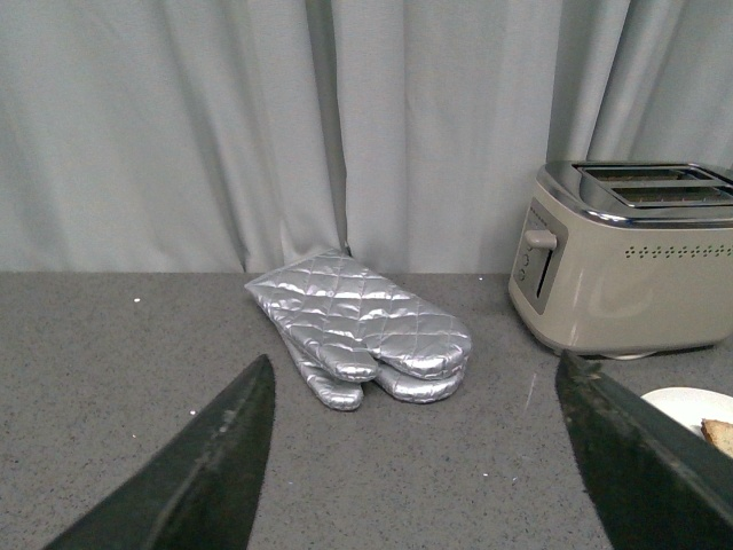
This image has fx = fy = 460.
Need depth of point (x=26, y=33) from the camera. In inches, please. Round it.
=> 20
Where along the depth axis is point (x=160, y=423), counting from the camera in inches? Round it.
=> 17
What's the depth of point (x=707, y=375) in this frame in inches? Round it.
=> 20
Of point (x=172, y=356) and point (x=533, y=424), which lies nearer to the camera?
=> point (x=533, y=424)
